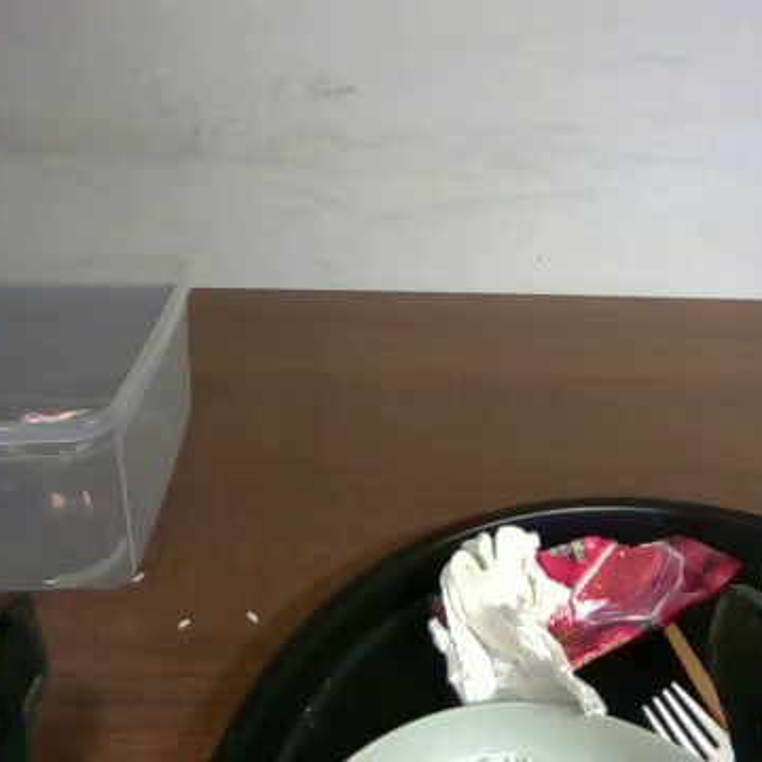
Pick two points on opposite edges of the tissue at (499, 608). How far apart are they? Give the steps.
True span ≈ 7.0 cm
Edges: (478, 536), (527, 701)
Span in the image = √((527 - 478)² + (701 - 536)²) = 172 px
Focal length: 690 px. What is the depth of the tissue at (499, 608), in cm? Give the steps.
Distance from the camera = focal length · true span / span in the image = 690 · 7.0 / 172 = 28.1 cm
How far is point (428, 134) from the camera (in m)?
0.540
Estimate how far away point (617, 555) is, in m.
0.313
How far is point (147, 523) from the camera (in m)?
0.339
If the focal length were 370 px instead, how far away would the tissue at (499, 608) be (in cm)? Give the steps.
Distance from the camera = focal length · true span / span in the image = 370 · 7.0 / 172 = 15.1 cm
